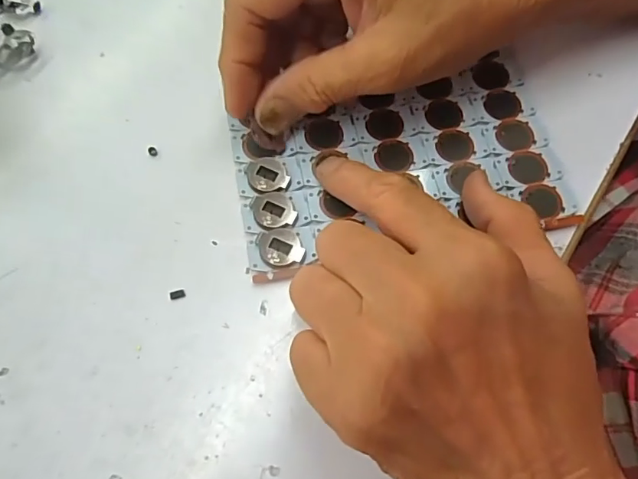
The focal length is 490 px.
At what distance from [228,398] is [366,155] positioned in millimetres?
125

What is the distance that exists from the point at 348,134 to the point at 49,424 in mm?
177

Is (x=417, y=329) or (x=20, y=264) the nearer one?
(x=417, y=329)

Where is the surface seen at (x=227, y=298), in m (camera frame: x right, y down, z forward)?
(-0.039, 0.025, 0.212)

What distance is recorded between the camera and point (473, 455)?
0.15 metres

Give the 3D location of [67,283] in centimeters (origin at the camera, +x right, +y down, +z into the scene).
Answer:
(-10.8, 1.9, 21.2)

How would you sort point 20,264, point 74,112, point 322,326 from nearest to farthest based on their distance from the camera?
point 322,326 < point 20,264 < point 74,112

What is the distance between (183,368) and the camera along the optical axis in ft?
0.66

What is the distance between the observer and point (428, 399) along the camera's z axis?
0.15 meters

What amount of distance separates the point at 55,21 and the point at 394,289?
23.5 centimetres

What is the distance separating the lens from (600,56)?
0.26 metres

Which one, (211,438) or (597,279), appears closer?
(211,438)

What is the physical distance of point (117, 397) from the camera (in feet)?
0.65

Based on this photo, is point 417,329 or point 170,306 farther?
point 170,306

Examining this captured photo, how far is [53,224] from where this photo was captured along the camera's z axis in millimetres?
222

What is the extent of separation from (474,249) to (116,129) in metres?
0.18

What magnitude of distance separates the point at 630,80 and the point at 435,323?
0.20 m

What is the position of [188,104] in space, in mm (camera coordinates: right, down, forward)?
(-65, -68, 249)

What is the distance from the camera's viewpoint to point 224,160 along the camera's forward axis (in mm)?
235

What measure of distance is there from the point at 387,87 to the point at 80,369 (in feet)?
0.55

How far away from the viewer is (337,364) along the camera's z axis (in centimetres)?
15.7

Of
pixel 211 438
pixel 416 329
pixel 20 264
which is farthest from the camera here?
pixel 20 264

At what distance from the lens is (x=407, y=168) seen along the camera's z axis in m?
0.23
